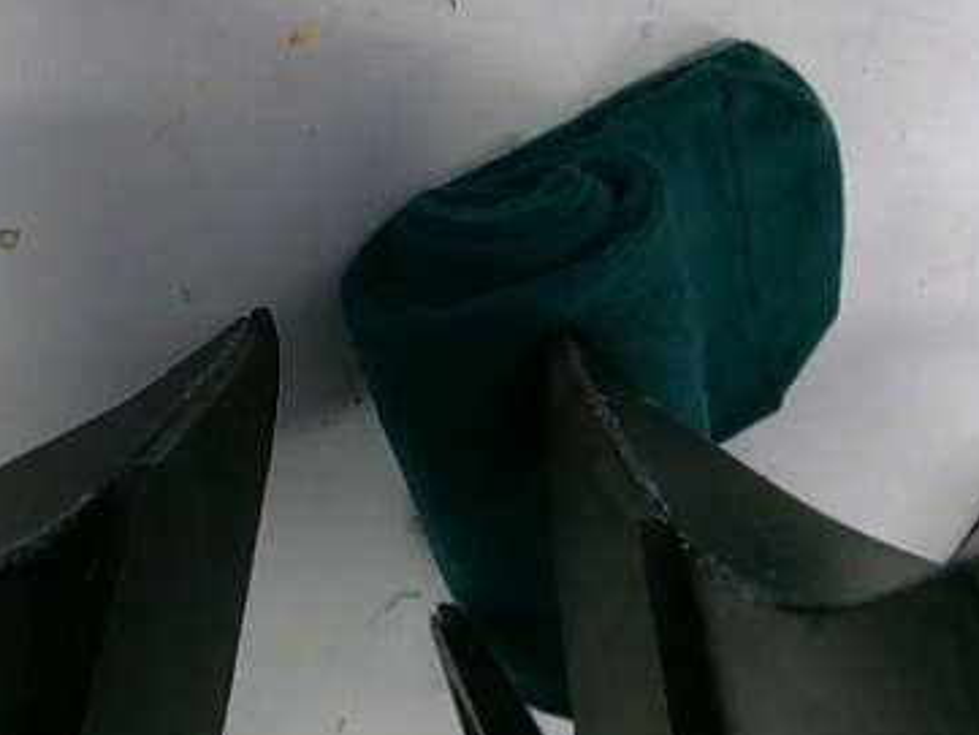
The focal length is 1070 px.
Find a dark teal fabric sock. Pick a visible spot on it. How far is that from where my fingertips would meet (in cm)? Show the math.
Where the fingertips would meet: pixel (403, 345), depth ~ 14.9 cm
Dark teal fabric sock: pixel (663, 226), depth ~ 15.1 cm
Forward = object depth - fingertip depth = 15.1 - 14.9 = 0.2 cm
Right of the fingertips ~ 3.7 cm
Down from the fingertips ~ -1.7 cm
Total distance = sqrt(forward**2 + right**2 + down**2) = sqrt(0.2**2 + 3.7**2 + (-1.7)**2) = 4.1 cm
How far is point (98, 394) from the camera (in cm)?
14.3
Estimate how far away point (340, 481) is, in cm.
17.3
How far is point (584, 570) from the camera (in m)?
0.102
